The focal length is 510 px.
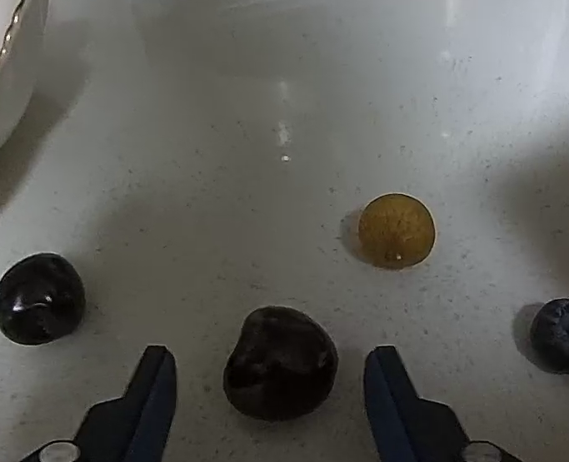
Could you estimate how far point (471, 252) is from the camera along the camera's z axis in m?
0.16

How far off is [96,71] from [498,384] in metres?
0.23

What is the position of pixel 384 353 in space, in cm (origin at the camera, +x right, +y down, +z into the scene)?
(2.2, 2.7, 10.8)

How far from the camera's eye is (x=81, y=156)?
199 mm

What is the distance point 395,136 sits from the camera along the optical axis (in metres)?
0.20

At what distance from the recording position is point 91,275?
0.16 m

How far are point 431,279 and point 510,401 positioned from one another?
45 mm

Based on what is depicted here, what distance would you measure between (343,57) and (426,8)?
75 millimetres

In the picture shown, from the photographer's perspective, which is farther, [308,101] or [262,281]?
[308,101]

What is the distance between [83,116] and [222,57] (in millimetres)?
73

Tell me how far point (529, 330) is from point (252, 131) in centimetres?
12.7

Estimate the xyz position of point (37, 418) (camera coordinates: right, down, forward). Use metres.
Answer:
(-0.071, 0.055, 0.129)

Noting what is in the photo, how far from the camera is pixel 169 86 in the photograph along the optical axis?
0.23m

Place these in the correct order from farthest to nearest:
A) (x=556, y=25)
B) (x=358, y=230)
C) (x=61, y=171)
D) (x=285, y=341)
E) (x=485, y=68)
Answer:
(x=556, y=25)
(x=485, y=68)
(x=61, y=171)
(x=358, y=230)
(x=285, y=341)

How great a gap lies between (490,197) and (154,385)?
132mm

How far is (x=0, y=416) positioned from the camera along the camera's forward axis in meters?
0.13

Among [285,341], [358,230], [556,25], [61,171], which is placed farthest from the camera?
[556,25]

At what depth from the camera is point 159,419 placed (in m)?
0.10

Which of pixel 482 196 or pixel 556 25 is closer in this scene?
pixel 482 196

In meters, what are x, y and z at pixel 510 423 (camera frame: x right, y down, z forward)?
(0.061, 0.052, 0.122)

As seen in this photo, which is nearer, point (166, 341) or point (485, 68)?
point (166, 341)

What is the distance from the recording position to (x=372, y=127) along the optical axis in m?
0.20

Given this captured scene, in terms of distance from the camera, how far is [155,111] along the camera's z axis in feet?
0.70
